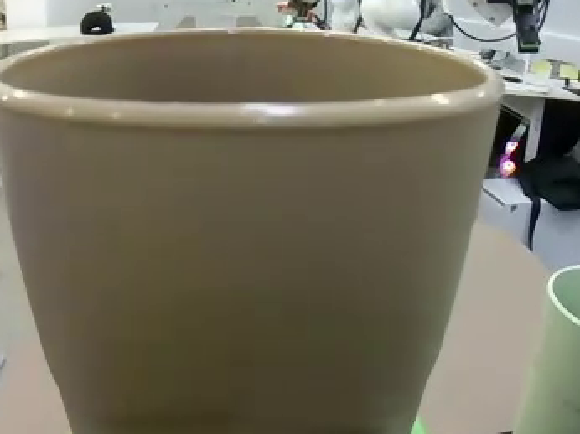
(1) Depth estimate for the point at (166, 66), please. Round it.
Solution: About 11 centimeters.
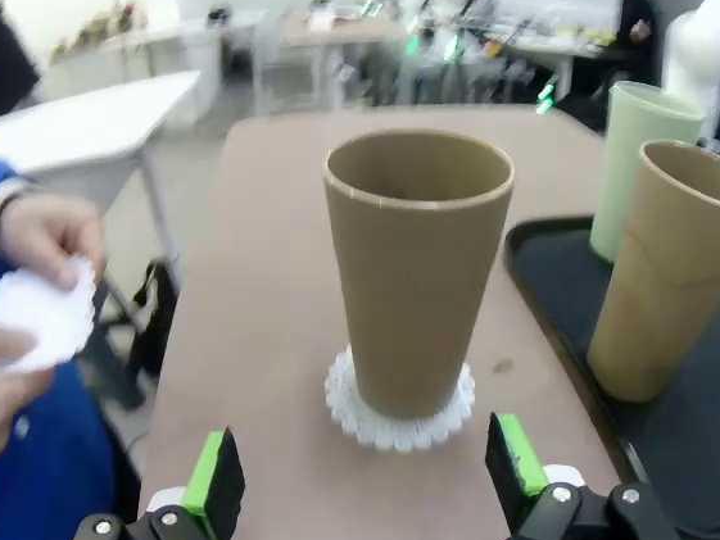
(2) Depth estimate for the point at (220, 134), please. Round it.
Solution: About 333 centimeters.
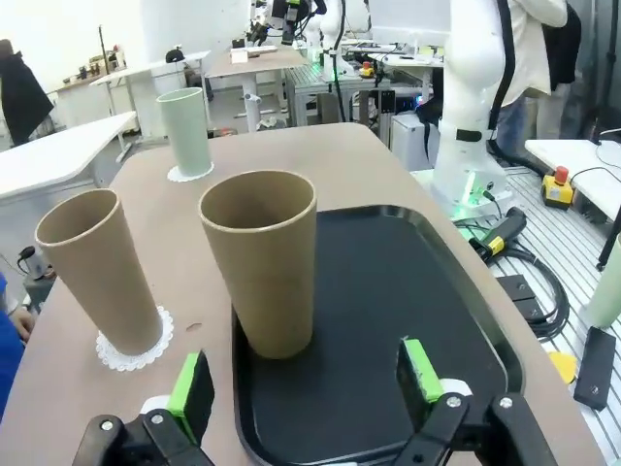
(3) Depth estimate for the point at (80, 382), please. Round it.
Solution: About 29 centimeters.
